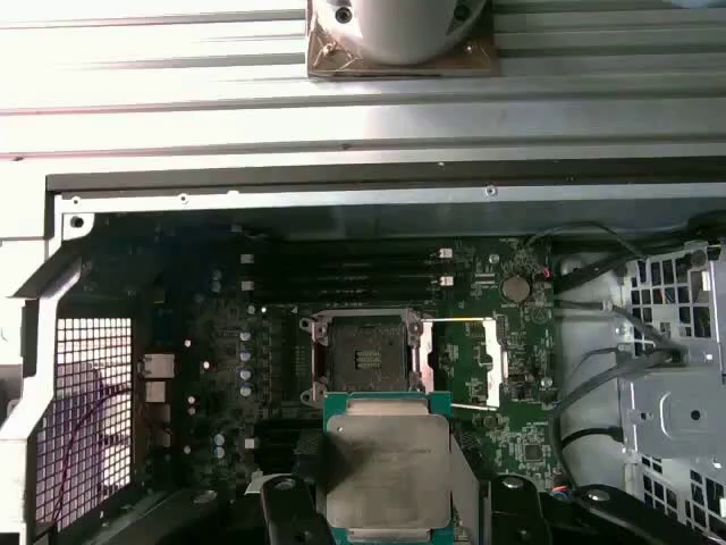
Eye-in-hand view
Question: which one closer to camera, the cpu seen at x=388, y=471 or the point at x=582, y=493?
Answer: point at x=582, y=493

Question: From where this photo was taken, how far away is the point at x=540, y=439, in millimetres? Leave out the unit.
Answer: 335

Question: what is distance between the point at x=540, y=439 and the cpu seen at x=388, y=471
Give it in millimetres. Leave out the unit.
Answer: 227

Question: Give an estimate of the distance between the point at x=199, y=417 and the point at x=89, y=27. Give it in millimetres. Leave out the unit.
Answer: 355

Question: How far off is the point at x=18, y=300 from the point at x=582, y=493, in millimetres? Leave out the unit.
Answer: 246

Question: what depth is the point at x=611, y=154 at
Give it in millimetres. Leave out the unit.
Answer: 370

